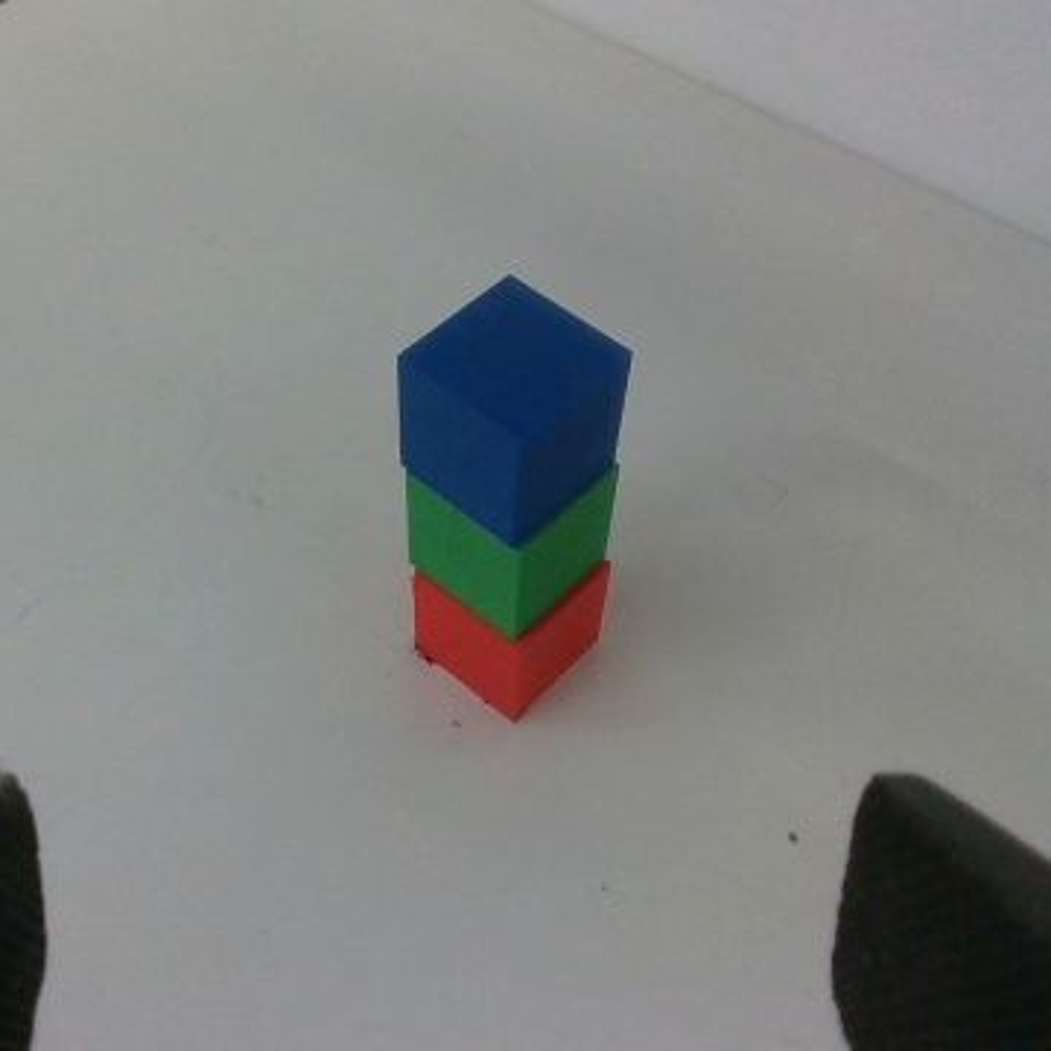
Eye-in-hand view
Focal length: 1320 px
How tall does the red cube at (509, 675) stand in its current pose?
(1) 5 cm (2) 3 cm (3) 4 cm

1

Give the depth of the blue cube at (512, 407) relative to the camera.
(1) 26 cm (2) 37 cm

2

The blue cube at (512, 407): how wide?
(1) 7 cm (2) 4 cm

1

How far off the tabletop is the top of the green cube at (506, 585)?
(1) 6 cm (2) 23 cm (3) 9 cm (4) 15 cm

3

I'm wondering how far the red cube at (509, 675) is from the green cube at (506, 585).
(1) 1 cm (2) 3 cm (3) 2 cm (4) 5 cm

4

